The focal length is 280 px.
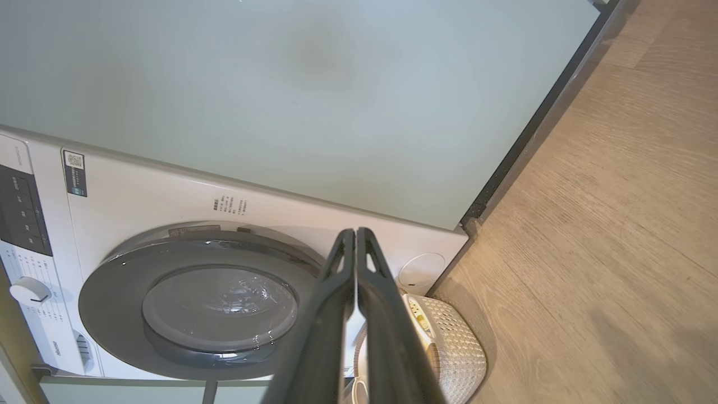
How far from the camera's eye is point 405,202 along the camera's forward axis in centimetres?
48.1

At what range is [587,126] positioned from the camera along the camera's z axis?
0.442 metres

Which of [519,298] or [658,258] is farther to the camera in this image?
[519,298]

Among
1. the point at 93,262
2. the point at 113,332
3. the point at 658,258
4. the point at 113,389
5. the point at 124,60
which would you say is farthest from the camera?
the point at 113,389

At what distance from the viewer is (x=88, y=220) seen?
1.221ft

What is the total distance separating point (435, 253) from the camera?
57.9 centimetres

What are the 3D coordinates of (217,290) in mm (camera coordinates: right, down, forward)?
(-272, 173, 534)

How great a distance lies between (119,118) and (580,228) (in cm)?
65.0

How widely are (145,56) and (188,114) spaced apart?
0.232 feet

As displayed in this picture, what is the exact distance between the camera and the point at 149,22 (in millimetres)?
273

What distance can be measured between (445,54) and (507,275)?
402mm

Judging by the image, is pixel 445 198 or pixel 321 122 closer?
pixel 321 122

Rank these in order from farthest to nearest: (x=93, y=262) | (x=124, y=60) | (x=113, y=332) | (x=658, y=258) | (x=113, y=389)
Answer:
(x=113, y=389)
(x=113, y=332)
(x=93, y=262)
(x=658, y=258)
(x=124, y=60)

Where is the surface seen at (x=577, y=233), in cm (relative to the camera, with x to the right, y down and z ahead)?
(34.4, 4.9, 41.8)

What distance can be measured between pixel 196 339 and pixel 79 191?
40.2cm

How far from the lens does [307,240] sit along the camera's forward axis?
47.7 centimetres

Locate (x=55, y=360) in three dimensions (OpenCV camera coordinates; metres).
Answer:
(-0.640, 0.337, 0.539)

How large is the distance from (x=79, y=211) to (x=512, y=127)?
65.8 centimetres

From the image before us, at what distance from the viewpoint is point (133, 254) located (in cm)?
38.7

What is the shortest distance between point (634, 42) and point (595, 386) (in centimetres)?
51.4

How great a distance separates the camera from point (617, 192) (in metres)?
0.381

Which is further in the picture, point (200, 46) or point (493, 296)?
point (493, 296)

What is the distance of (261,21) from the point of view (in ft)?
0.972
